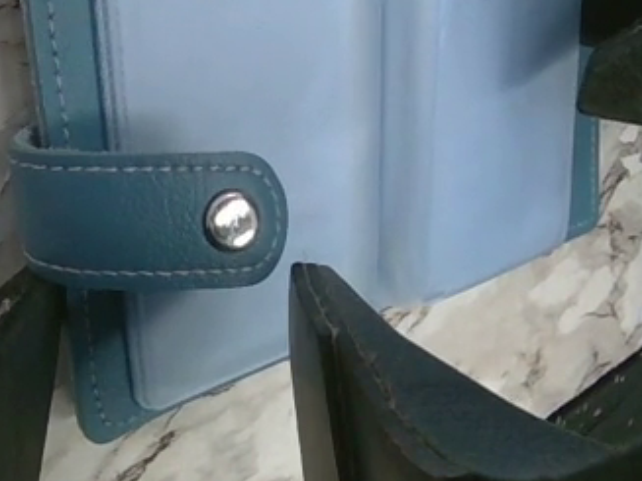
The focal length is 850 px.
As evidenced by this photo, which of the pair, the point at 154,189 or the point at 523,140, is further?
the point at 523,140

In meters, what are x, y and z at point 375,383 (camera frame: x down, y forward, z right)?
(0.015, 0.093, 0.005)

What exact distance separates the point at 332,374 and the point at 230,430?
0.10m

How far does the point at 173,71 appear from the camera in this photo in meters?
0.14

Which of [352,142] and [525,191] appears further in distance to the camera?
[525,191]

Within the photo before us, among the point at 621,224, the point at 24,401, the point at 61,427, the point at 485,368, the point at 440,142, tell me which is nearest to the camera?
the point at 24,401

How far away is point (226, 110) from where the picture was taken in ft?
0.50

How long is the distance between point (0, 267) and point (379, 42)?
86 millimetres

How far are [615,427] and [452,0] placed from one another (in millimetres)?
193

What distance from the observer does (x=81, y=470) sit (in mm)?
172

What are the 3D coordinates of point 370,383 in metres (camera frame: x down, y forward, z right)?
(0.015, 0.093, 0.005)

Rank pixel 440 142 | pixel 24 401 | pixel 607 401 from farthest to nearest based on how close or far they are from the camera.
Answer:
1. pixel 607 401
2. pixel 440 142
3. pixel 24 401

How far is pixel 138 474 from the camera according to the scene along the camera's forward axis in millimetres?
182

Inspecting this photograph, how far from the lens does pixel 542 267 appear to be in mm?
254

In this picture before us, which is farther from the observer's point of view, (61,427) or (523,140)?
(523,140)

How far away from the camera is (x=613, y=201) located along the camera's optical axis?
266 millimetres

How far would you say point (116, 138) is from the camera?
13.8cm

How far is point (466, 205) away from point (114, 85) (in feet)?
0.31

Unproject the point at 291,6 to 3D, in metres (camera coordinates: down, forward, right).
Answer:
(-0.043, 0.154, -0.006)

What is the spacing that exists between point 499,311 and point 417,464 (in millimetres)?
186

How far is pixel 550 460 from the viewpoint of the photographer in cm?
6.9

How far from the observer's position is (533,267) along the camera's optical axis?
9.86 inches
